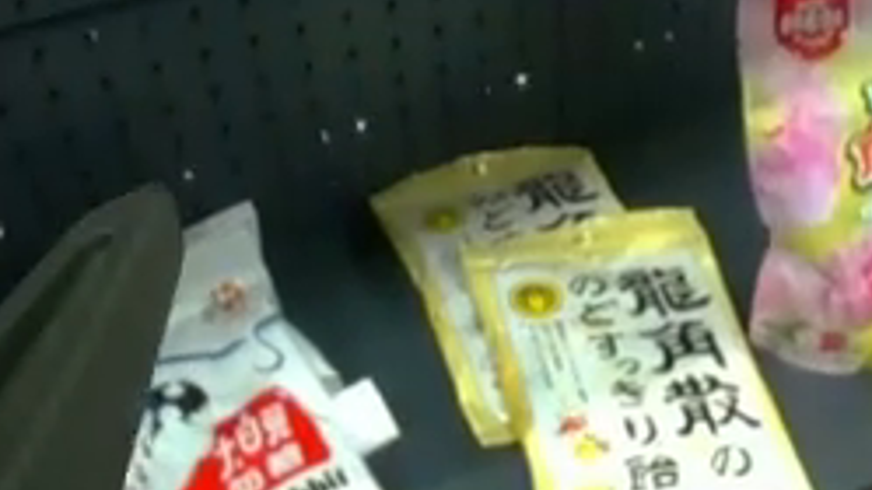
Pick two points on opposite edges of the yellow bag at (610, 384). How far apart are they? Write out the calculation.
Real size ≈ 12.1 cm
Edges: (512, 410), (746, 350)
Apparent size = √((746 - 512)² + (410 - 350)²) = 242 px
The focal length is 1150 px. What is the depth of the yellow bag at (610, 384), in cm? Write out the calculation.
Depth = focal length · real size / apparent size = 1150 · 12.1 / 242 = 57.5 cm
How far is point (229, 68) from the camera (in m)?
0.579
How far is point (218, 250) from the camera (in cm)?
56.5
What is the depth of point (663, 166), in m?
0.688
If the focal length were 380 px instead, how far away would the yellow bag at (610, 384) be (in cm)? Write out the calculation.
Depth = focal length · real size / apparent size = 380 · 12.1 / 242 = 19.0 cm
